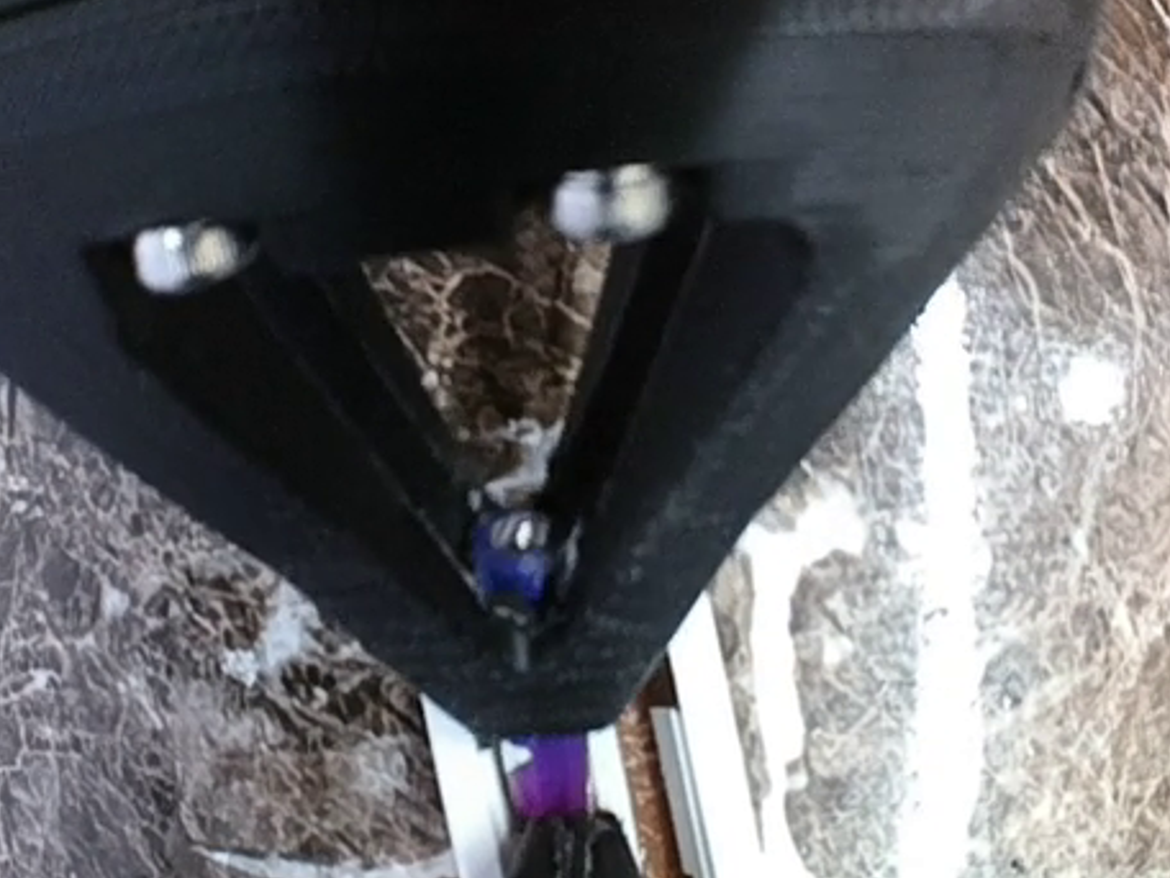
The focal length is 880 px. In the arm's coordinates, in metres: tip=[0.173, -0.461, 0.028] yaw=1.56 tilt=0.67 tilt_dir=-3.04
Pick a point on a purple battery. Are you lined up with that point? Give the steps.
Purple battery: at (555, 781)
Going straight down, the gripper lands at: (585, 796)
Error right in the picture: about -0.001 m
Error up in the picture: about 0.008 m
Picture right, in the arm's axes = (cos(yaw), sin(yaw)) = (cos(1.56), sin(1.56)) = (0.011, 1.000)
Picture up, in the arm's axes = (-sin(yaw), cos(yaw)) = (-1.000, 0.011)
Move = error right * picture right + error up * picture up = -0.001 * (0.011, 1.000) + 0.008 * (-1.000, 0.011) = (-0.008, -0.001) m
New position = tip + move = (0.173, -0.461) + (-0.008, -0.001) = (0.165, -0.462) m
Length of the move = sqrt((-0.008)^2 + (-0.001)^2) = 0.008 m
Lined up (within 0.02 m)? 0.008 < 0.02, so yes
